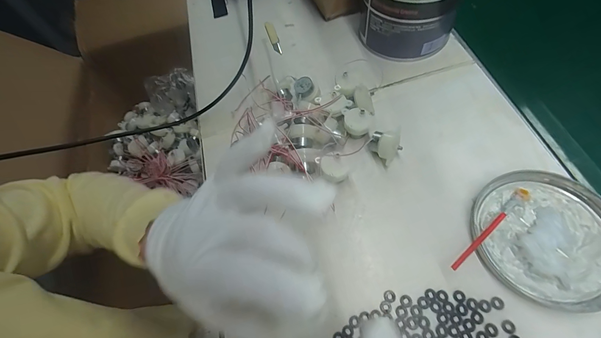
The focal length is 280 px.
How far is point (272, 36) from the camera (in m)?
0.453
